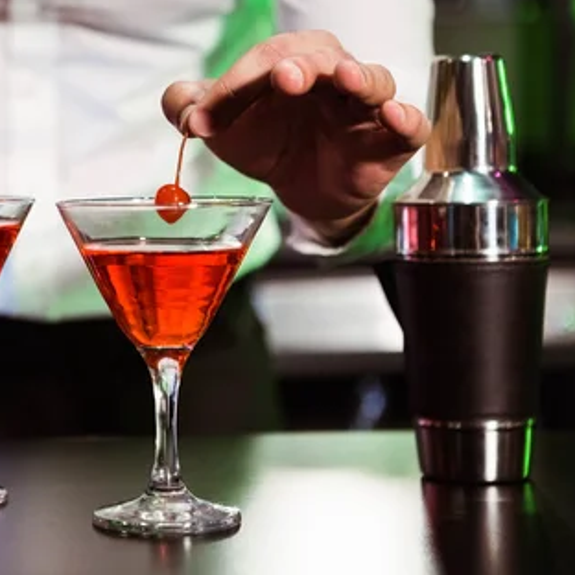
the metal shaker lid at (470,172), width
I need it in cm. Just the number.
7
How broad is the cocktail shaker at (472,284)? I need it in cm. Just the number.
8
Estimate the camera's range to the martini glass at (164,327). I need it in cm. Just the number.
133
